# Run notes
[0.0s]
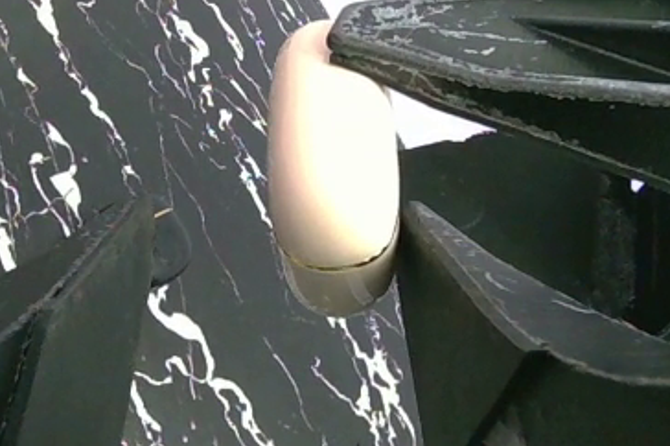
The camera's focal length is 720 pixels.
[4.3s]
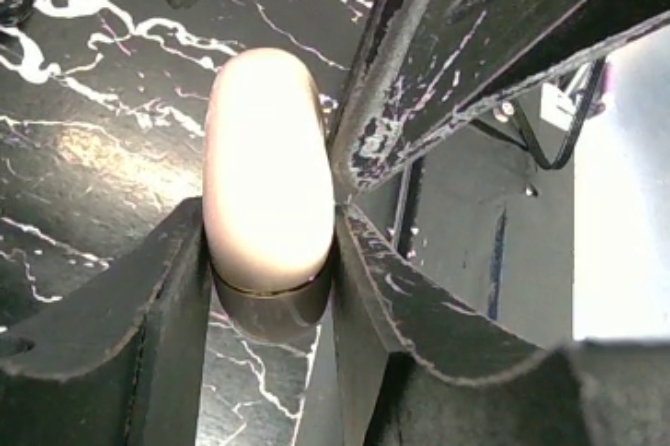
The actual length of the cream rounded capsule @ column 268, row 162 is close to 5.5 centimetres.
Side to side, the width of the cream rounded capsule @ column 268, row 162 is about 2.2 centimetres.
